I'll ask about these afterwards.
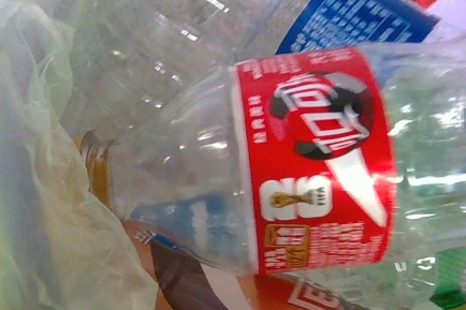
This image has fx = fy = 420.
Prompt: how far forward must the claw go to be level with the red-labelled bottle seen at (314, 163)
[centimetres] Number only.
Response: 1.3

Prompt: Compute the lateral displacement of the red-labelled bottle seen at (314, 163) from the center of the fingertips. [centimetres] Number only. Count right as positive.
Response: +2.7

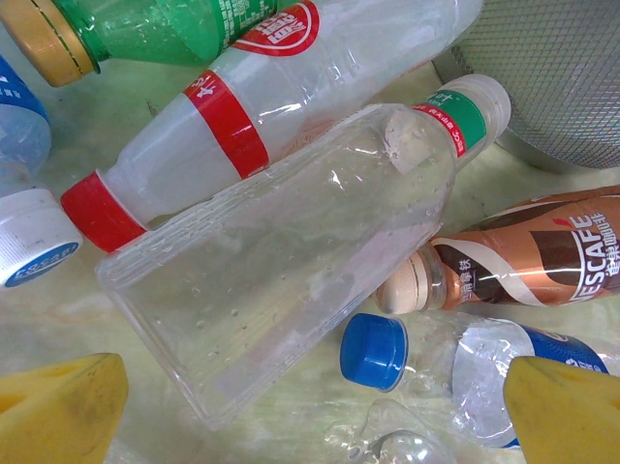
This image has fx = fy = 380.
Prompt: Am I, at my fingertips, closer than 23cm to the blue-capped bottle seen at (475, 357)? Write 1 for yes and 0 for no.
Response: 1

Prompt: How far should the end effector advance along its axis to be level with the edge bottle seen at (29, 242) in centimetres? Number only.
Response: 3.0

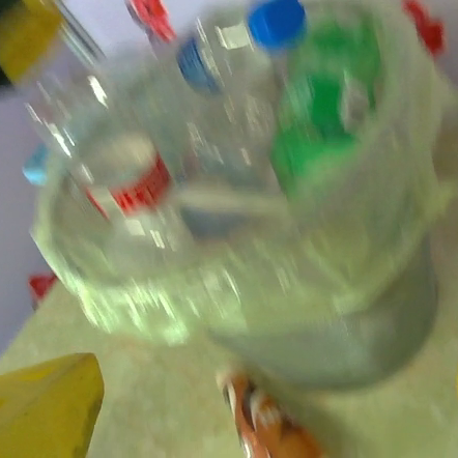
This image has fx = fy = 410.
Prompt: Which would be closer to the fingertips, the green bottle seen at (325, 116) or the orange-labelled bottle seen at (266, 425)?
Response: green bottle

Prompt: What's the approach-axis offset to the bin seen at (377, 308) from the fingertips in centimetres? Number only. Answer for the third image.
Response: 17.2

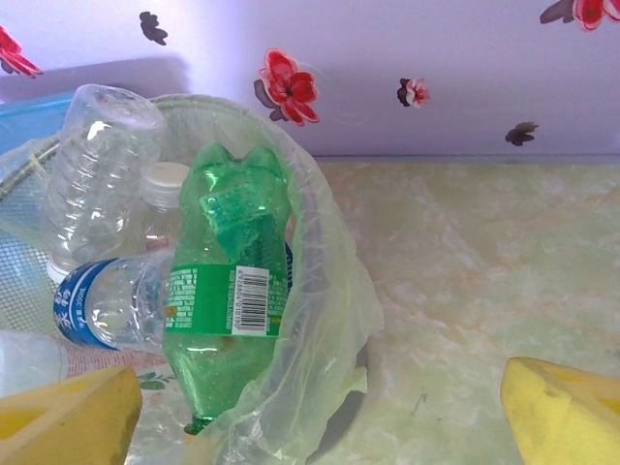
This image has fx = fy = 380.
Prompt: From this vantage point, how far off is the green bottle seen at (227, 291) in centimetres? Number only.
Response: 17.3

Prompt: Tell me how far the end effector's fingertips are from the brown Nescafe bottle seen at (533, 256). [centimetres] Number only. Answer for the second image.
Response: 13.2

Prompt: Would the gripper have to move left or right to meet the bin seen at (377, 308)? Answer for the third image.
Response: right

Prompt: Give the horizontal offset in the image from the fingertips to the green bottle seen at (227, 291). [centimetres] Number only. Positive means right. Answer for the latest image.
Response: -4.1

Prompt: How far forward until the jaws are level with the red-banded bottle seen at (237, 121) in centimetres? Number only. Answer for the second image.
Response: 7.6

